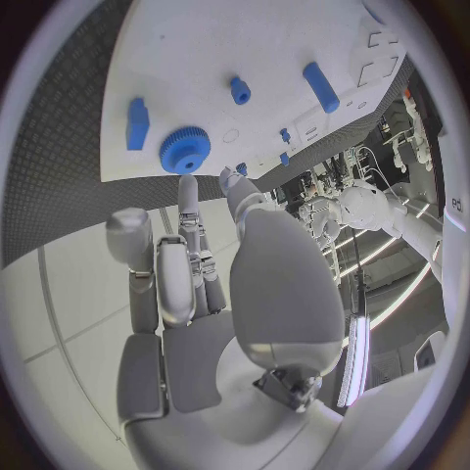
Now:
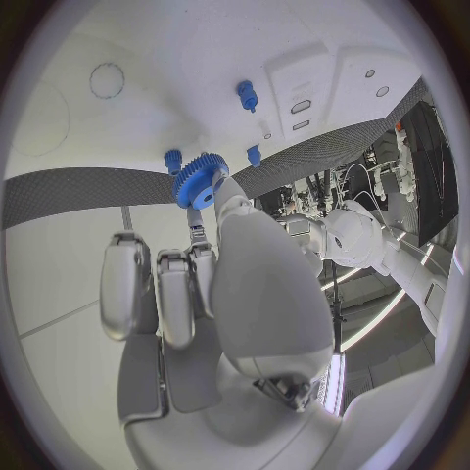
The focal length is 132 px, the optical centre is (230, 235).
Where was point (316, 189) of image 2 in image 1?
[333, 170]
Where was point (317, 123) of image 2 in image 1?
[322, 132]
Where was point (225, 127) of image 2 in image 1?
[270, 147]
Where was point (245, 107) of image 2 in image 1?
[283, 141]
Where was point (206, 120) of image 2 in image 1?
[261, 147]
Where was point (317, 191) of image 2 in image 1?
[334, 172]
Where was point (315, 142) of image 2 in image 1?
[324, 139]
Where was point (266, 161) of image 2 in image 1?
[291, 158]
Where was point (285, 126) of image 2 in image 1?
[302, 140]
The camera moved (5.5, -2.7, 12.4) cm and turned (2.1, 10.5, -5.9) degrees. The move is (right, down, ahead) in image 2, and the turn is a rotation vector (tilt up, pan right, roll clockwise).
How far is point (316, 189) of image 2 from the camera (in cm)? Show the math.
Same point in image 1: (333, 170)
Lens distortion: too large to triangulate
Estimated depth ≈ 62.7 cm
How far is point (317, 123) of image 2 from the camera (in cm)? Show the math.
Same point in image 1: (322, 132)
Lens distortion: too large to triangulate
Estimated depth ≈ 14.4 cm
